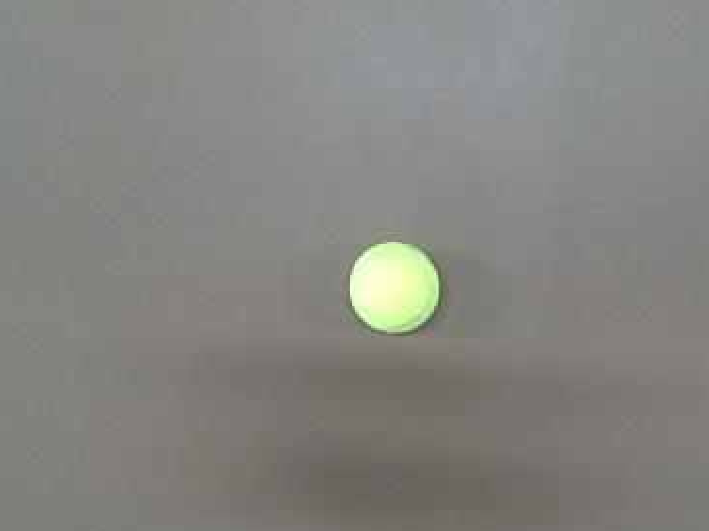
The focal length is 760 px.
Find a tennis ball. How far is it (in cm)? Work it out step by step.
Position in the image: (395, 287)
Edge pixels: (394, 243), (394, 332)
Size in pixels = 332 - 243 = 89 px
Actual size ~ 6.4 cm
Depth = focal length * actual size / size in pixels = 760 * 6.4 / 89 = 54.7 cm
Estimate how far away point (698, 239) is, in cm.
56.2
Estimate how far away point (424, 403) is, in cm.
60.2
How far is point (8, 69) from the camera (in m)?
0.565
